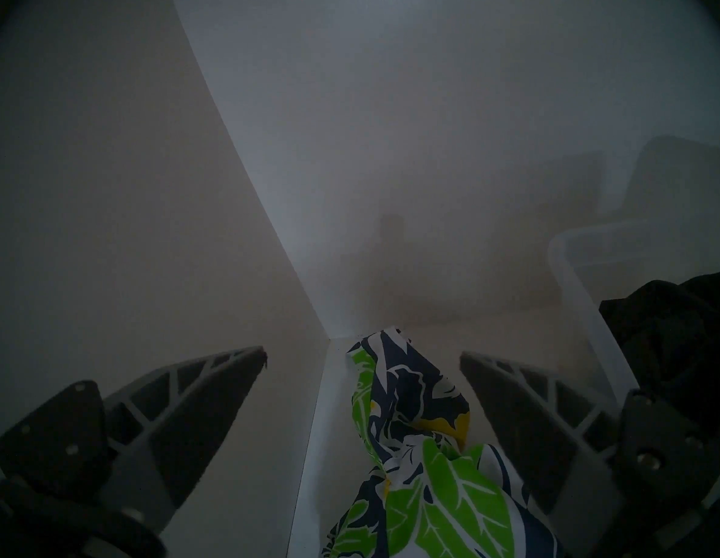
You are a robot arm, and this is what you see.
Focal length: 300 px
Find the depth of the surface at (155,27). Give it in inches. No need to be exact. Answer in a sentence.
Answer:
The surface at (155,27) appears at a camera distance of 9 inches.
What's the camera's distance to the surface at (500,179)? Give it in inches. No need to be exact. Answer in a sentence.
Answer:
The surface at (500,179) is at a depth of 15 inches.
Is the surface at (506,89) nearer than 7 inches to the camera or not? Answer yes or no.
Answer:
No.
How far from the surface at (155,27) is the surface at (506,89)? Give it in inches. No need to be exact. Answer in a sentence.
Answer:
The distance of the surface at (506,89) from the surface at (155,27) is about 16 inches.
